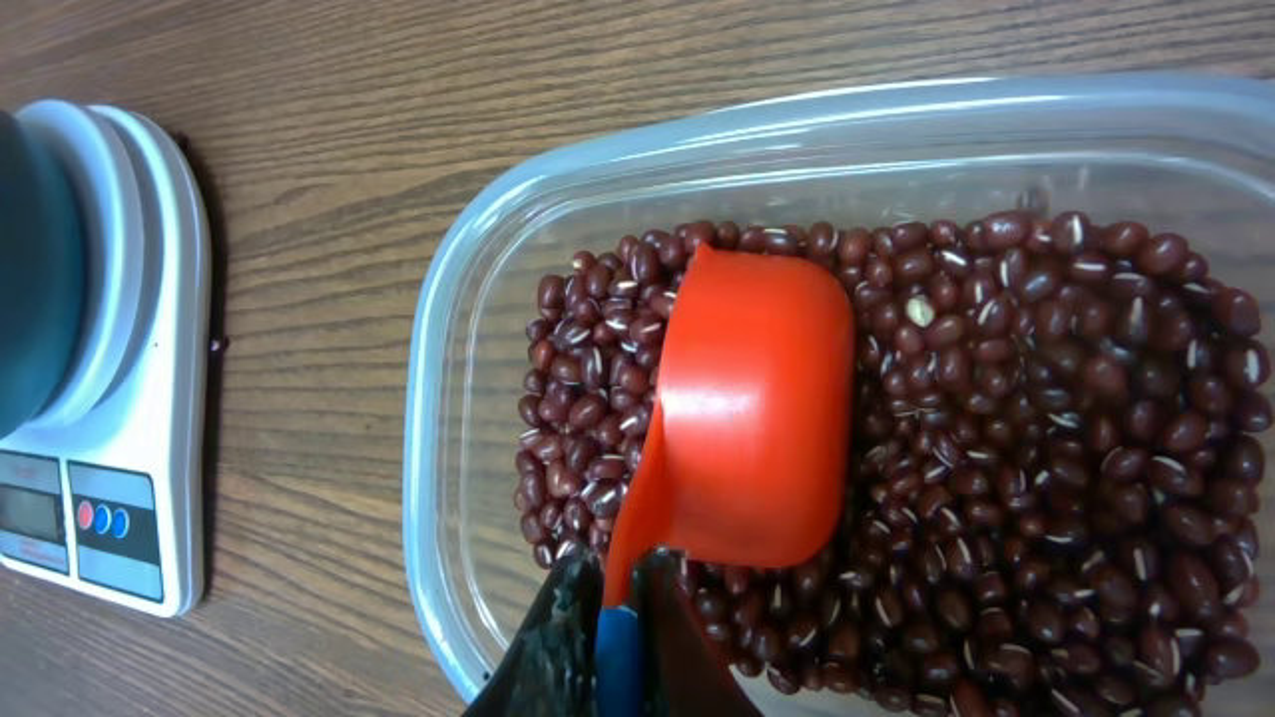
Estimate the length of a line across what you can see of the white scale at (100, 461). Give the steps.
True span ≈ 21.5 cm
Edge pixels: (99, 596), (111, 109)
Span in the image = √((111 − 99)² + (596 − 109)²) = 487 px
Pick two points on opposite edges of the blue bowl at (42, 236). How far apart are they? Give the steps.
True span ≈ 10.0 cm
Edge pixels: (42, 148), (42, 407)
Span in the image = 407 − 148 = 259 px
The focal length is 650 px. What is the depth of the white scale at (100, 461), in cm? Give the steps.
Depth = focal length × true span ÷ span in the image = 650 × 21.5 ÷ 487 = 28.7 cm
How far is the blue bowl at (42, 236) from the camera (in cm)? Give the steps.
Depth = focal length × true span ÷ span in the image = 650 × 10.0 ÷ 259 = 25.1 cm
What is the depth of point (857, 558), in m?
0.124
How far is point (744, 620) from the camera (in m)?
0.127
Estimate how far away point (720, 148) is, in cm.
10.9
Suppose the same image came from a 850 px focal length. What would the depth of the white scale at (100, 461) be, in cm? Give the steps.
Depth = focal length × true span ÷ span in the image = 850 × 21.5 ÷ 487 = 37.5 cm
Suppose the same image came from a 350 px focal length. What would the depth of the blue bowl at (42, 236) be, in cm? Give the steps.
Depth = focal length × true span ÷ span in the image = 350 × 10.0 ÷ 259 = 13.5 cm
